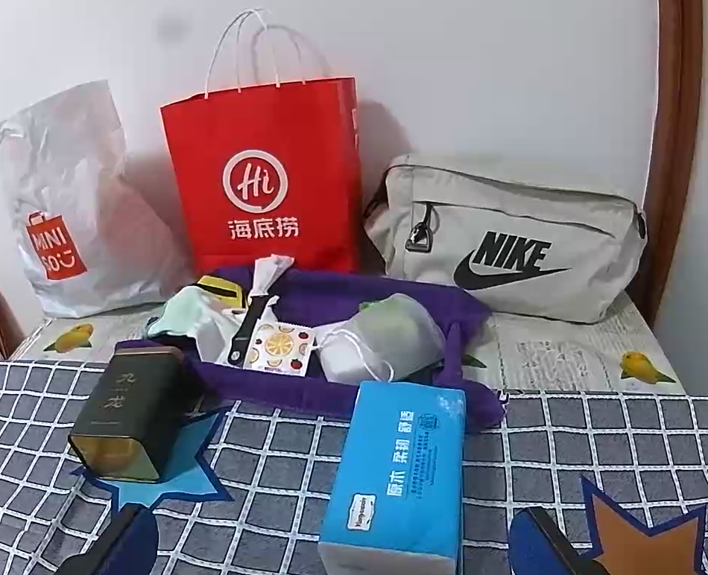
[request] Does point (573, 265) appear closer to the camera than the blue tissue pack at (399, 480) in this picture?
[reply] Nope.
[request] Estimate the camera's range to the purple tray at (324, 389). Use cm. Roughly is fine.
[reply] The purple tray at (324, 389) lies at roughly 40 cm from the camera.
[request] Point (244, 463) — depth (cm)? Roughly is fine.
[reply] The distance from the camera to point (244, 463) is 37 cm.
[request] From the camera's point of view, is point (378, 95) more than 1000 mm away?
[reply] Nope.
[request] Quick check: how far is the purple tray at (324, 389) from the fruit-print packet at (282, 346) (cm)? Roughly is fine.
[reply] Going straight from the purple tray at (324, 389) to the fruit-print packet at (282, 346) covers 8 cm.
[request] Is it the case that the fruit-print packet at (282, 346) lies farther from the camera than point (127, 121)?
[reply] Nope.
